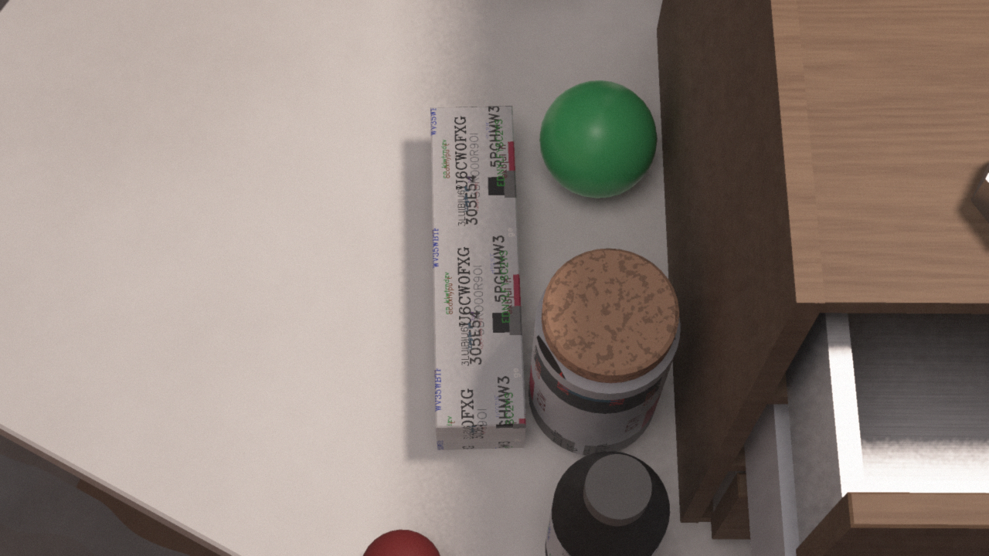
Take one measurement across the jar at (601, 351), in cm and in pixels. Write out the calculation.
Real span ≈ 6.7 cm
Edge pixels: (533, 345), (673, 358)
Span in pixels = √((673 - 533)² + (358 - 345)²) = 141 px
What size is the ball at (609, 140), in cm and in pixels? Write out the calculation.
Real span ≈ 6.5 cm
Edge pixels: (540, 130), (656, 147)
Span in pixels = √((656 - 540)² + (147 - 130)²) = 117 px
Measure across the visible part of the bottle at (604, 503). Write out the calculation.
Real span ≈ 5.5 cm
Edge pixels: (552, 503), (669, 503)
Span in pixels = 669 - 552 = 117 px
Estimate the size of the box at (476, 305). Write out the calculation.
Real span ≈ 19.4 cm
Edge pixels: (471, 106), (481, 448)
Span in pixels = √((481 - 471)² + (448 - 106)²) = 342 px
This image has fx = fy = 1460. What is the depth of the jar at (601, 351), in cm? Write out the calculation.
Depth = focal length · real span / span in pixels = 1460 · 6.7 / 141 = 69.4 cm
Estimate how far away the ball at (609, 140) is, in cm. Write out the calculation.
Depth = focal length · real span / span in pixels = 1460 · 6.5 / 117 = 81.1 cm
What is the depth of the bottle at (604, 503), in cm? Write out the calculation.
Depth = focal length · real span / span in pixels = 1460 · 5.5 / 117 = 68.6 cm
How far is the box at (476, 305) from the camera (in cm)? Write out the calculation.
Depth = focal length · real span / span in pixels = 1460 · 19.4 / 342 = 82.8 cm
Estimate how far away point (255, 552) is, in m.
0.77
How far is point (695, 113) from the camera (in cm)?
73.2
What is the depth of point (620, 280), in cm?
69.0
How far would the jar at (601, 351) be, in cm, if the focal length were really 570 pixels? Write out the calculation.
Depth = focal length · real span / span in pixels = 570 · 6.7 / 141 = 27.1 cm
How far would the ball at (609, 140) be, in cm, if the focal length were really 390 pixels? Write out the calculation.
Depth = focal length · real span / span in pixels = 390 · 6.5 / 117 = 21.7 cm
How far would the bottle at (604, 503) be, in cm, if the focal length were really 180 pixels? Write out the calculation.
Depth = focal length · real span / span in pixels = 180 · 5.5 / 117 = 8.5 cm
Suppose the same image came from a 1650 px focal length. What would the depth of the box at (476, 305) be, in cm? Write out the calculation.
Depth = focal length · real span / span in pixels = 1650 · 19.4 / 342 = 93.6 cm
